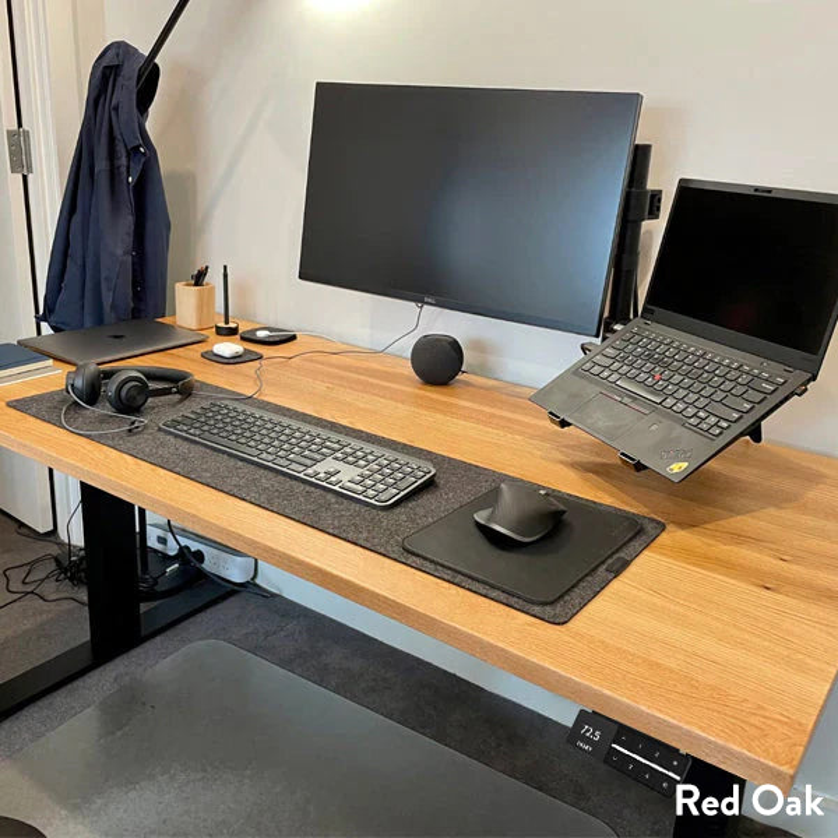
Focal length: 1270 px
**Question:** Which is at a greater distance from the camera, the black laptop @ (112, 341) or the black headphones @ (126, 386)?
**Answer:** the black laptop

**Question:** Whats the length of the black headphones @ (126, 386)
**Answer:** 0.20 meters

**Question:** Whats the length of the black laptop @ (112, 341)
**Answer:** 0.33 meters

